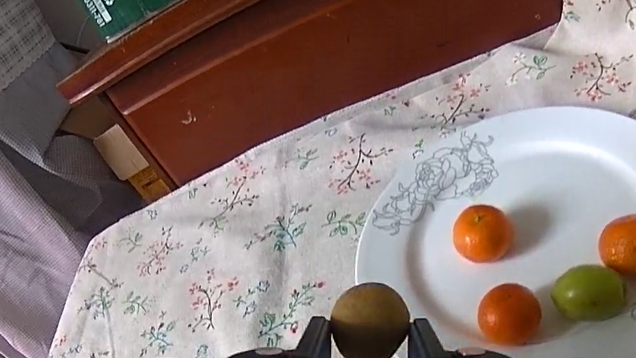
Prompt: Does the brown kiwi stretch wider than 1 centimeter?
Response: yes

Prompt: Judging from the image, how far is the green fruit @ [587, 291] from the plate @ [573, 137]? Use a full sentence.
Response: The 3D distance between the green fruit and the plate comes to 13.3 centimeters.

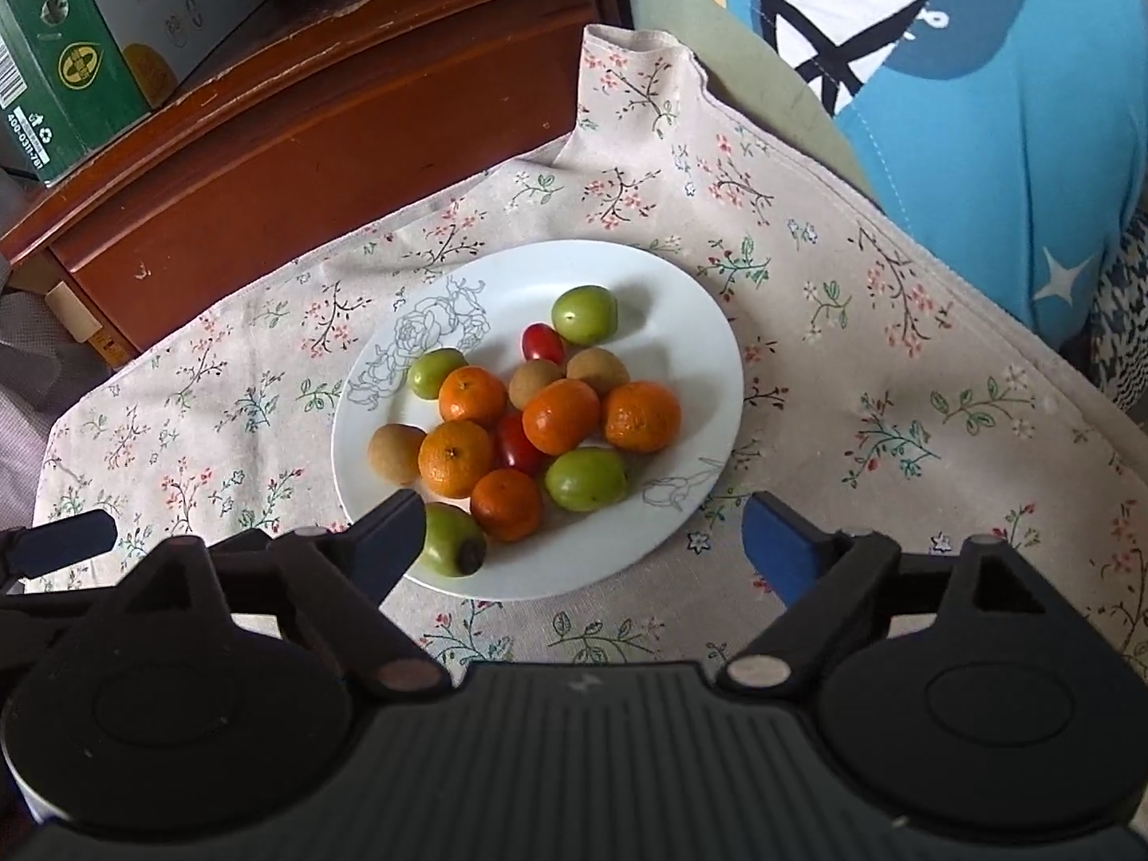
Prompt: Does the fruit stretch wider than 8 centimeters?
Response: no

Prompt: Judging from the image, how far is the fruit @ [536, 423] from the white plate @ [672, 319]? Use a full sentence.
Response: The 3D distance between the fruit and the white plate comes to 9.4 centimeters.

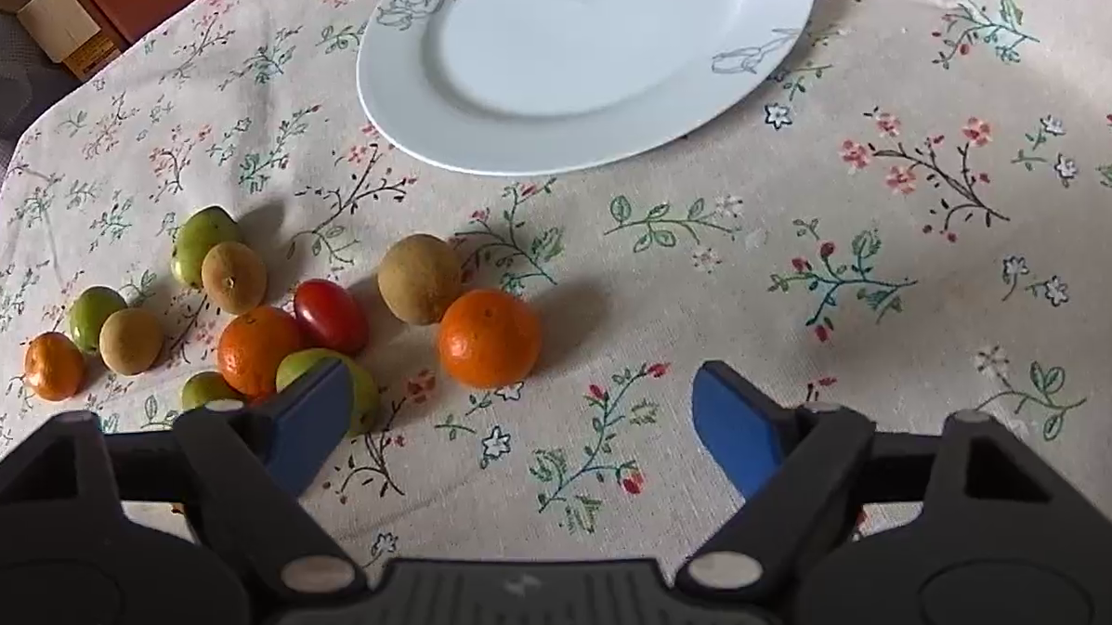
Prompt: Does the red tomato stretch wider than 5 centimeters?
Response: no

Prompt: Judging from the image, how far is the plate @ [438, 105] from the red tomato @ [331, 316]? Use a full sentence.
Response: The 3D distance between the plate and the red tomato comes to 10.1 centimeters.

